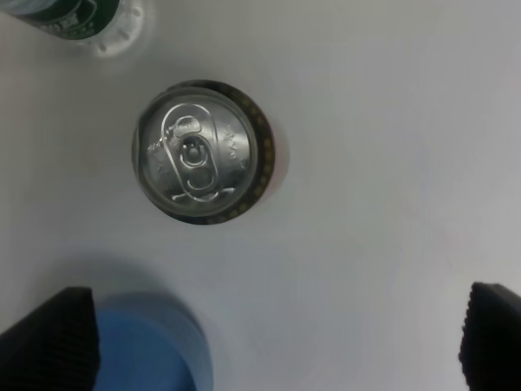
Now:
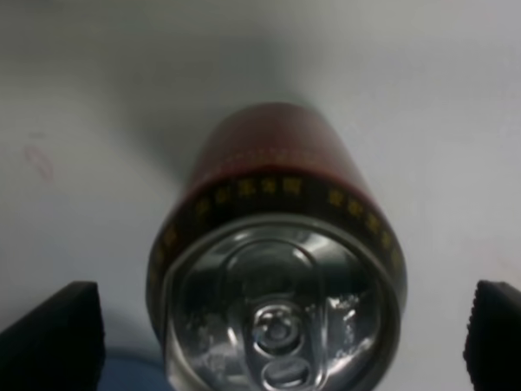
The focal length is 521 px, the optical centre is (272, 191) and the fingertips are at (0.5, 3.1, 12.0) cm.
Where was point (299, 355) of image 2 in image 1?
[206, 166]
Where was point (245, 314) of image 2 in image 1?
[175, 143]
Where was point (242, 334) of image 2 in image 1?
[174, 154]
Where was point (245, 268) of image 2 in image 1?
[175, 119]
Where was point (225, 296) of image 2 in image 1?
[166, 134]
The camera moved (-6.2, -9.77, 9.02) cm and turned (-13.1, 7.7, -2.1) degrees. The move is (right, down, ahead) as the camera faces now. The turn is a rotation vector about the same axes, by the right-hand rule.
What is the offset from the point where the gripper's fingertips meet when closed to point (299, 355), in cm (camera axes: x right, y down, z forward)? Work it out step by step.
In image 1: (206, 166)
Lens distortion: small
Without the rotation = (206, 166) rotated by (13.1, -7.7, 2.1) degrees = (132, 37)
Shift in y = 37 - 355 = -318 px
Pixels from centre = 37 - 191 = -154 px
Depth = (focal length * move down - pixels from centre * move ahead) / shift = (521 * (-9.77) - (-154) * 9.02) / (-318) = (-5090.17 - (-1389.08)) / (-318) = -3701.09 / (-318) = 11.6 cm
Right of the camera = (x - centre x) * depth / focal length = (299 - 272) * 11.6 / 521 = 0.6 cm
Down from the camera = (y - centre y) * depth / focal length = (355 - 191) * 11.6 / 521 = 3.7 cm
From the fingertips = (right, down, depth) - fingertips = (0.6, 3.7, 11.6) - (0.5, 3.1, 12.0) = (0.1, 0.6, -0.4) cm
Between the fingers? yes
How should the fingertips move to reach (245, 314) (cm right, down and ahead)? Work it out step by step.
In image 1: (175, 143)
Lens distortion: small
Without the rotation = (175, 143) rotated by (13.1, -7.7, 2.1) degrees = (97, 8)
Shift in y = 8 - 314 = -306 px
Pixels from centre = 8 - 191 = -183 px
Depth = (focal length * move down - pixels from centre * move ahead) / shift = (521 * (-9.77) - (-183) * 9.02) / (-306) = (-5090.17 - (-1650.66)) / (-306) = -3439.51 / (-306) = 11.2 cm
Right of the camera = (x - centre x) * depth / focal length = (245 - 272) * 11.2 / 521 = -0.6 cm
Down from the camera = (y - centre y) * depth / focal length = (314 - 191) * 11.2 / 521 = 2.6 cm
From the fingertips = (right, down, depth) - fingertips = (-0.6, 2.6, 11.2) - (0.5, 3.1, 12.0) = (-1.1, -0.5, -0.8) cm
Between the fingers? yes
